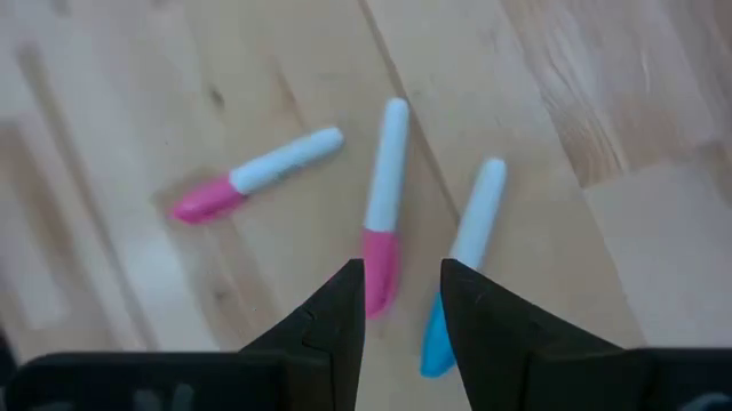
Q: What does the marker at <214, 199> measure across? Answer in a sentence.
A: The marker at <214, 199> is roughly 12 mm across.
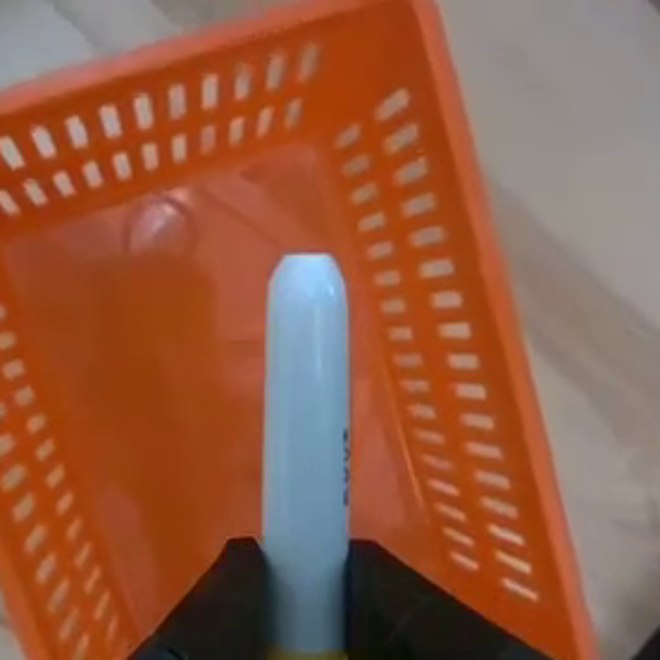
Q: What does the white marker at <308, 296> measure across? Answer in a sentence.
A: The white marker at <308, 296> is roughly 11 mm across.
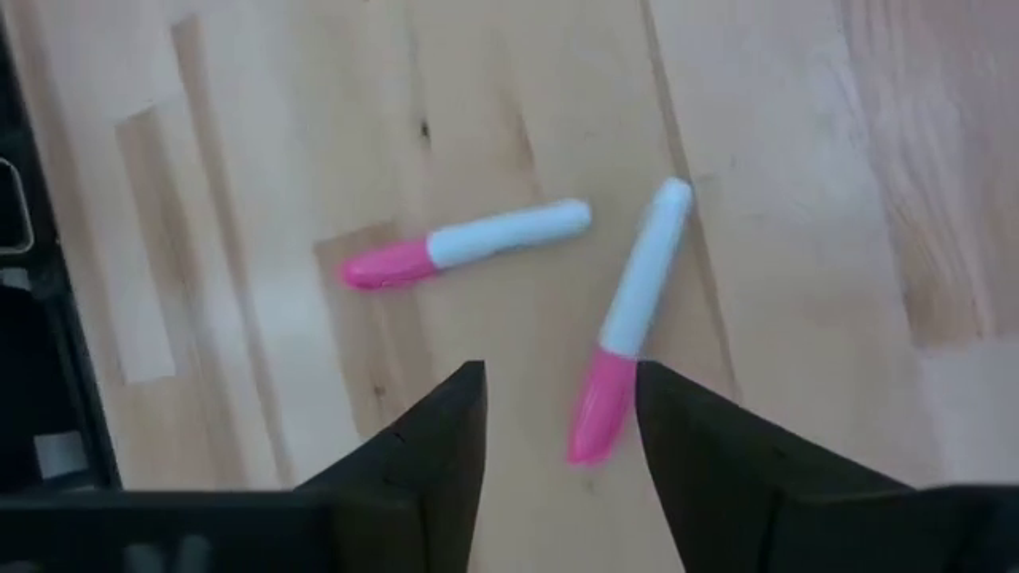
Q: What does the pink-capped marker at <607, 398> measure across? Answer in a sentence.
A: The pink-capped marker at <607, 398> is roughly 12 mm across.
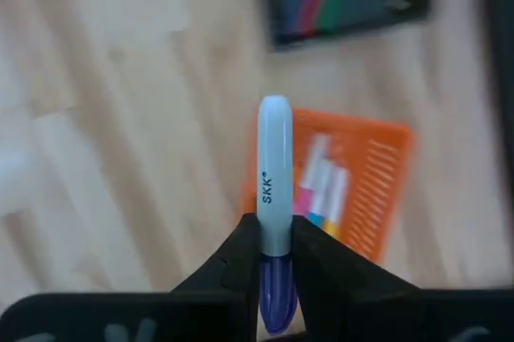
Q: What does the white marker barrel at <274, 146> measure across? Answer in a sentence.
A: The white marker barrel at <274, 146> is roughly 11 mm across.
